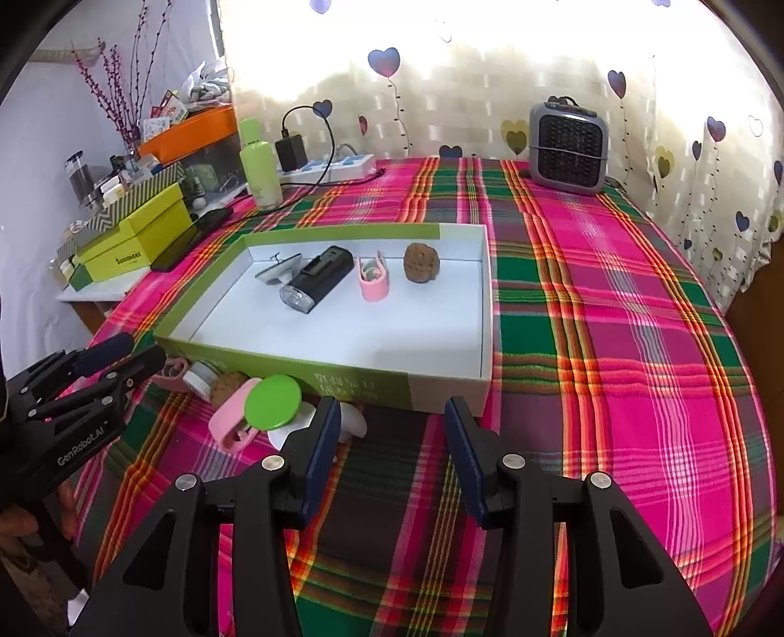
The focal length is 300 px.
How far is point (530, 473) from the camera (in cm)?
6.9
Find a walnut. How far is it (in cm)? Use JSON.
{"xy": [420, 259], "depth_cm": 21.8}
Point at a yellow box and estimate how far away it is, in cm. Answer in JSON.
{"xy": [148, 231], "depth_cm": 36.8}
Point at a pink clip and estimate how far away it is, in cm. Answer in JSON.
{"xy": [374, 277], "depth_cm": 22.9}
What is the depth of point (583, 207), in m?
0.313
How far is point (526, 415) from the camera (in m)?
0.146
